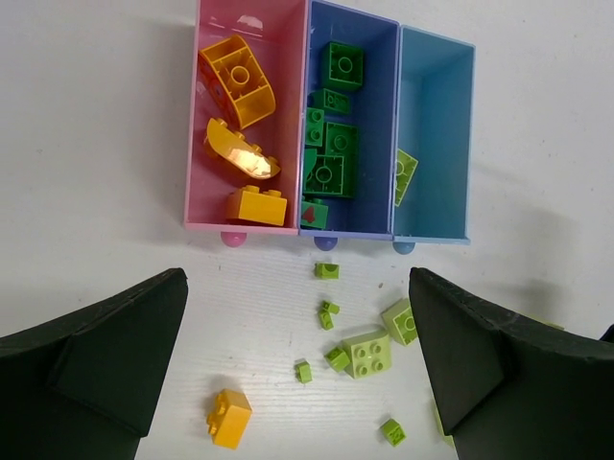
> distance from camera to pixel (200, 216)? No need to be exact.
Maybe 30 cm.
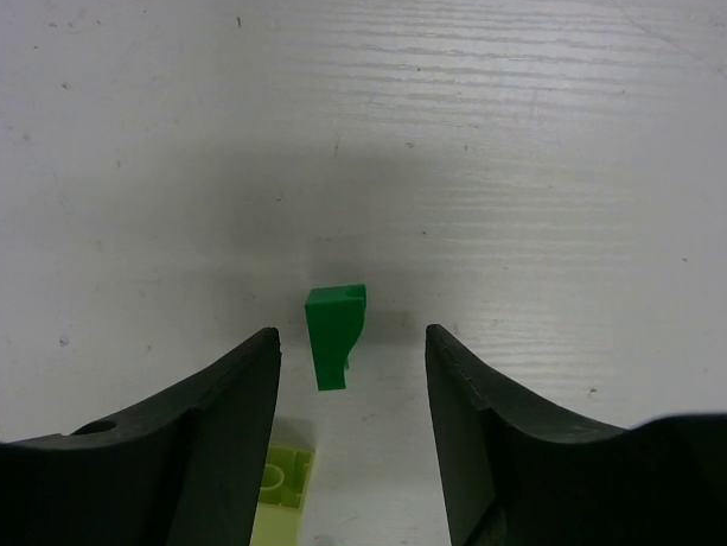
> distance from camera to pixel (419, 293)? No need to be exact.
Maybe 16 cm.
